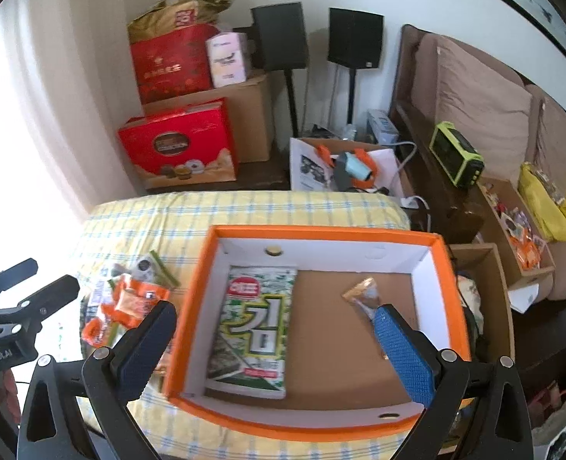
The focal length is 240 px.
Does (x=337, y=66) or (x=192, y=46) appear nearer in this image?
(x=192, y=46)

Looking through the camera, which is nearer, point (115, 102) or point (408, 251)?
point (408, 251)

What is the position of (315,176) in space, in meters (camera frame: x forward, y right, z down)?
(0.661, 0.092, -0.150)

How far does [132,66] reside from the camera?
465 millimetres

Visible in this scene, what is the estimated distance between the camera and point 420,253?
24.2cm

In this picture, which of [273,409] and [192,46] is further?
[192,46]

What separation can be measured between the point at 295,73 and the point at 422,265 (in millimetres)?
848

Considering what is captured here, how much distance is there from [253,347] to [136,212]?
32.3 centimetres

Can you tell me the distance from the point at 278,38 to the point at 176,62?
30.0cm

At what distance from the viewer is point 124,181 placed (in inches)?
21.00

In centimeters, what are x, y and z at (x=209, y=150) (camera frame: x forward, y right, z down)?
(61.2, -20.3, -22.1)

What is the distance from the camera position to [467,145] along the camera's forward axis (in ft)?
1.232

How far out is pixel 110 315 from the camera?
0.224 meters

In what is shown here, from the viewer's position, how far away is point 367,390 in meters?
0.191

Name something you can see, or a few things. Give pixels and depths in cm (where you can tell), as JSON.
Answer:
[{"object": "gold candy", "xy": [363, 298], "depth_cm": 24.8}, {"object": "orange box", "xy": [432, 243], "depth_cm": 22.8}, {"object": "cardboard box", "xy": [483, 264]}, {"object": "green seaweed packet", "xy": [255, 326], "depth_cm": 23.1}, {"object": "brown sofa", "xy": [483, 104]}]

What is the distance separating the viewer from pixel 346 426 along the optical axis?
129 mm

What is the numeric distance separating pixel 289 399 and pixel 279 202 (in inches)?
10.83

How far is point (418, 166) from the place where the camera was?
58.5cm
